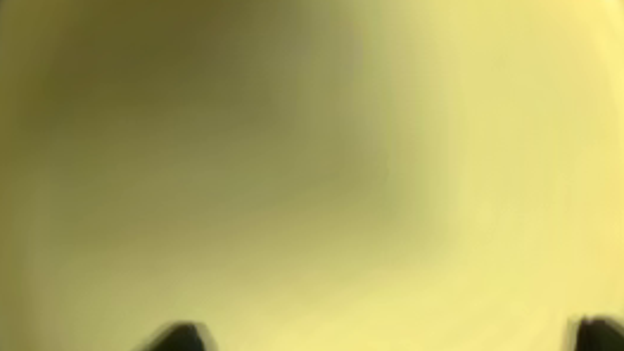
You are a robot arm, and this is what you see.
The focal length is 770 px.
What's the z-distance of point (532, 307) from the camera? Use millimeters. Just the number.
192
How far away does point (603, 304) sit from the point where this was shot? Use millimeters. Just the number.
198
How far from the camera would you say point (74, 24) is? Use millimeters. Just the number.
156
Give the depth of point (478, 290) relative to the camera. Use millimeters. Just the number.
187
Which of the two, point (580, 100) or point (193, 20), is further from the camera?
point (580, 100)
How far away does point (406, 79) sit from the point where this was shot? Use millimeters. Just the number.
182
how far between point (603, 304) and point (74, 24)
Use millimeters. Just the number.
145
